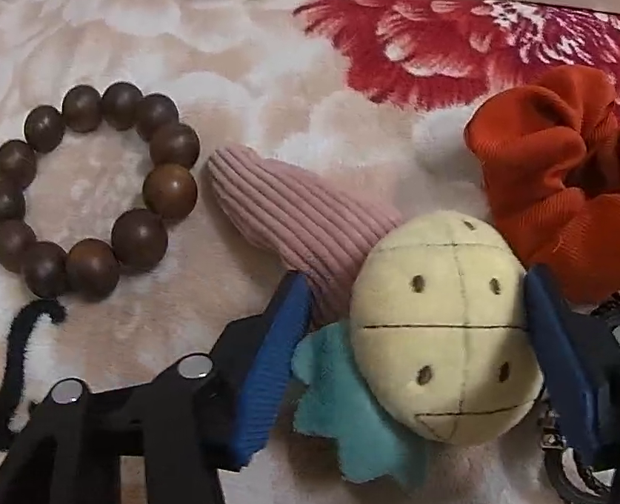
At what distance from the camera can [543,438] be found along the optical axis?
0.361ft

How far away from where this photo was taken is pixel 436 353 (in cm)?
9.3

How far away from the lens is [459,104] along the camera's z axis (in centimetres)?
17.6

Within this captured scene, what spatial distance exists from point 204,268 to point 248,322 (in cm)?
5.3

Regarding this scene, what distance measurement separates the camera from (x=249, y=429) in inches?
3.06

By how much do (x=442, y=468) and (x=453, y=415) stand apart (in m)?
0.03

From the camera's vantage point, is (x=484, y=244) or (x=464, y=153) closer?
(x=484, y=244)

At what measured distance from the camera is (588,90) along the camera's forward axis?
126 mm

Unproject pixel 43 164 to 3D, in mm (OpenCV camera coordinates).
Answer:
(-115, -30, 168)

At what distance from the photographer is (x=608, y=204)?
0.344ft

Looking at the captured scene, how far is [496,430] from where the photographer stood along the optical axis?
0.10 metres

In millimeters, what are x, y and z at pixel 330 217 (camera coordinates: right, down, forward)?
(6, -10, 131)

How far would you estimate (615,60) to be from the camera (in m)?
0.20

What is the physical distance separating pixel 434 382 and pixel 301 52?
0.519ft

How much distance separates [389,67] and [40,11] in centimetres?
22.9

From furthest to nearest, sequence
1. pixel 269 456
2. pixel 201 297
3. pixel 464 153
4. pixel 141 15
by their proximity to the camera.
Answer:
pixel 141 15
pixel 464 153
pixel 201 297
pixel 269 456

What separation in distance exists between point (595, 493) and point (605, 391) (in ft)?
0.20

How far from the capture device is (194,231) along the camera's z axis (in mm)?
153

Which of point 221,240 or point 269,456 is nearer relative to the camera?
point 269,456

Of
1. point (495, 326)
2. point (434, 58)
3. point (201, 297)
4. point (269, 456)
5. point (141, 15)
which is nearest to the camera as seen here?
point (495, 326)

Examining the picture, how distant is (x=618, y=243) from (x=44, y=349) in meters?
0.18

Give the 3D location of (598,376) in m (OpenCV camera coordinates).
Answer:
(0.048, 0.024, 0.066)

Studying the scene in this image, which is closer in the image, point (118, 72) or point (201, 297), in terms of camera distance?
point (201, 297)
